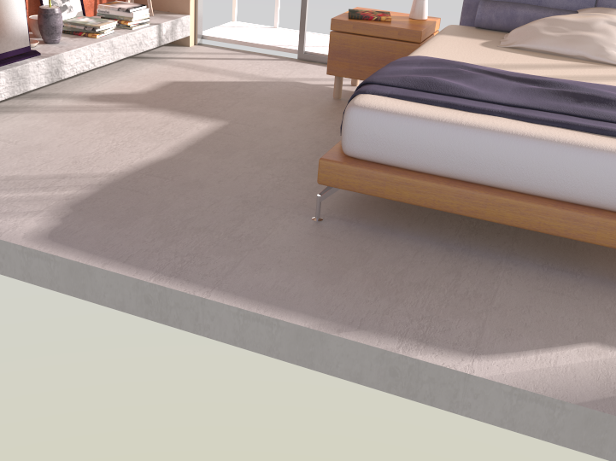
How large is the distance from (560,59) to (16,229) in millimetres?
3099

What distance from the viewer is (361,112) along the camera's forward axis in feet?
10.9

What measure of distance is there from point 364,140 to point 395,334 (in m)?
0.98

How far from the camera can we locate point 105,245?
3.17 m

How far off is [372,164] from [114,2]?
3407 mm

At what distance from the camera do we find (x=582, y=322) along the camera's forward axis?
9.54 feet

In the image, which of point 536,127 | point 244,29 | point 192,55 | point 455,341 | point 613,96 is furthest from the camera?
point 244,29

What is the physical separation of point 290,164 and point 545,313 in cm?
172

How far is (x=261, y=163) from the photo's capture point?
4136mm

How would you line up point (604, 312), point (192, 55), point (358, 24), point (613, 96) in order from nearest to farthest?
point (604, 312) < point (613, 96) < point (358, 24) < point (192, 55)

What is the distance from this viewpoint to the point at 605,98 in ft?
11.2

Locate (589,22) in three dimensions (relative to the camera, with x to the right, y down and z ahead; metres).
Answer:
(1.65, -1.23, 4.48)

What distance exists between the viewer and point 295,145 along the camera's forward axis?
443 cm

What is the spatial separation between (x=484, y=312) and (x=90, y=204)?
6.05 feet

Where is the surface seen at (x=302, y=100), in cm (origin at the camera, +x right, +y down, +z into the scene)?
(-4, -91, 527)

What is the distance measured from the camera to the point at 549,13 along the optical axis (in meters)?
4.85

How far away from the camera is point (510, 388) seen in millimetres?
2521

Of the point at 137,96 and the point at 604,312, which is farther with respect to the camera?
the point at 137,96

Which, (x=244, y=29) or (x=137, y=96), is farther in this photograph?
(x=244, y=29)

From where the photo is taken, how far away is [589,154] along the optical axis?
3019 millimetres

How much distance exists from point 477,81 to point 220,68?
2.73 meters

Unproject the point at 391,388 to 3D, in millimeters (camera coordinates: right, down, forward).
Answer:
(294, 555, 2698)

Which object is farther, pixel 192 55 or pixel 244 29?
pixel 244 29
